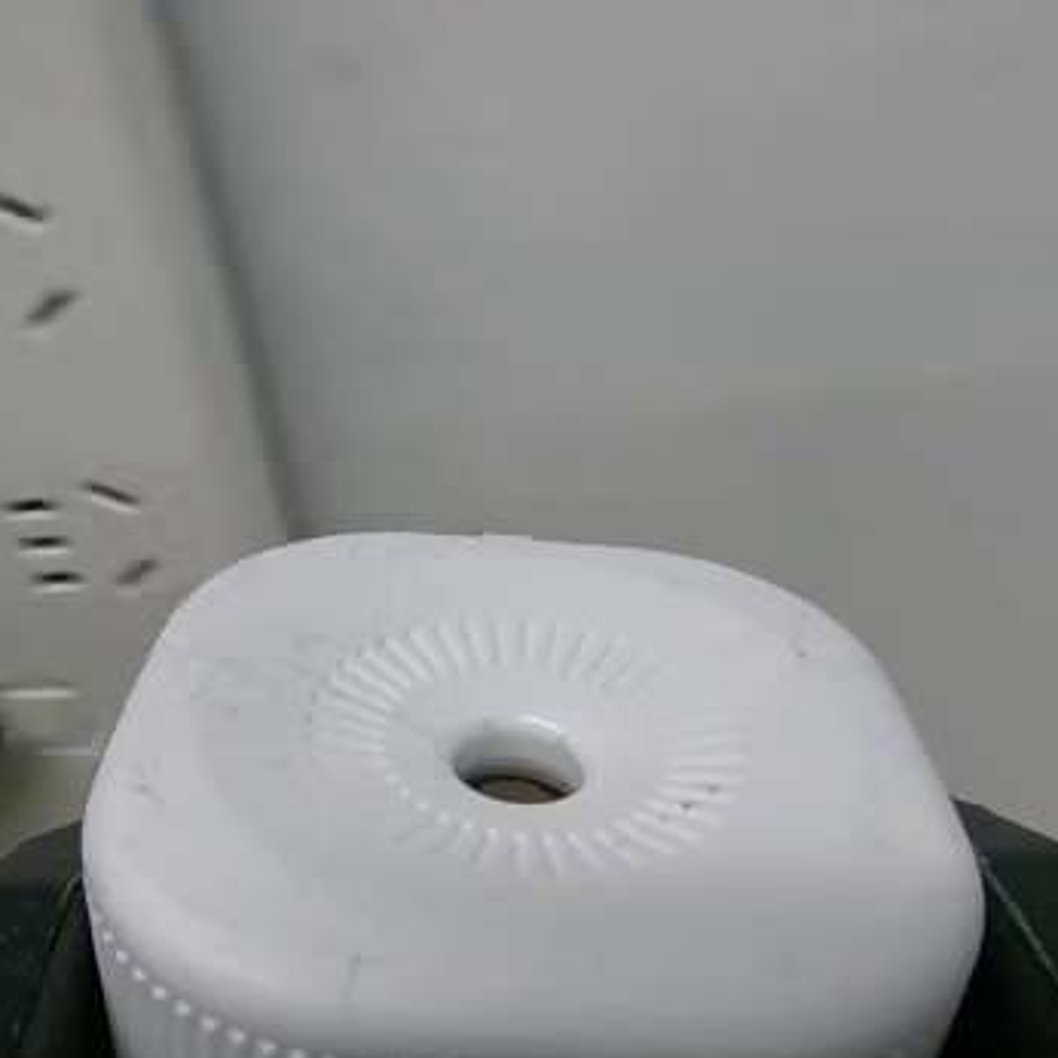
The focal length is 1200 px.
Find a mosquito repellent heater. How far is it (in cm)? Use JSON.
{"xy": [524, 833], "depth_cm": 7.3}
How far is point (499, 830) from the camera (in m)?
0.073
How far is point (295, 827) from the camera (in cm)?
7.1
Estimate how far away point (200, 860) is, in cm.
6.9
